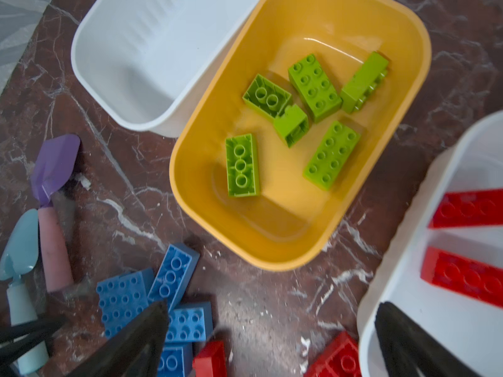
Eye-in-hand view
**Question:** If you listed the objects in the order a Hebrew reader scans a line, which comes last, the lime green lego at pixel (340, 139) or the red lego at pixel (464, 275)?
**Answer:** The lime green lego

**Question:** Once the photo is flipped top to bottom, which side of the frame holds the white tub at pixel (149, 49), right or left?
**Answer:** Left

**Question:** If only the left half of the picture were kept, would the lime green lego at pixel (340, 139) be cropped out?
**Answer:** Yes

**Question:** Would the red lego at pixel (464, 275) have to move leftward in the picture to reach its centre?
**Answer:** Yes

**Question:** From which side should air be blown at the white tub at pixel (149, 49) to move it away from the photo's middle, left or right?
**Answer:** Right

